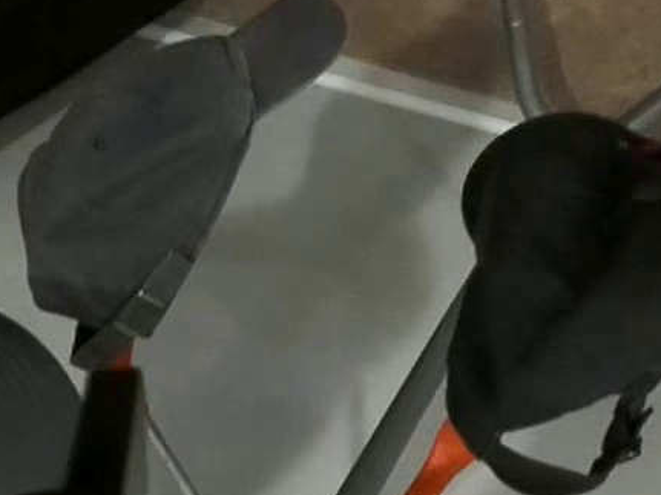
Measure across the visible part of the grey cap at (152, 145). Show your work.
Actual size ≈ 9.7 cm
Edges: (80, 97), (226, 195)
Apparent size = √((226 − 80)² + (195 − 97)²) = 176 px
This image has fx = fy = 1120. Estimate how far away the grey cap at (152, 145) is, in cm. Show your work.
Distance = focal length × actual size / apparent size = 1120 × 9.7 / 176 = 61.7 cm
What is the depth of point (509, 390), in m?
0.493
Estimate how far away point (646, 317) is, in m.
0.496
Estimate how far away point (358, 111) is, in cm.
163.9
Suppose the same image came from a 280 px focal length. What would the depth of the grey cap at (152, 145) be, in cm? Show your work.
Distance = focal length × actual size / apparent size = 280 × 9.7 / 176 = 15.4 cm
